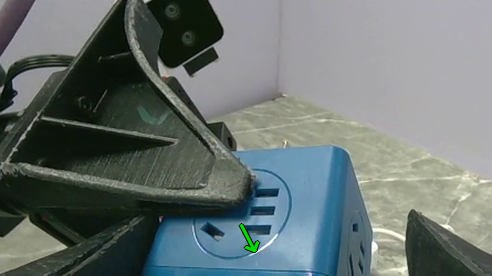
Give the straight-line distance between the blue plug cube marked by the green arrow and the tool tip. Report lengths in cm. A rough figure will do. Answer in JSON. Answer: {"answer_cm": 3}
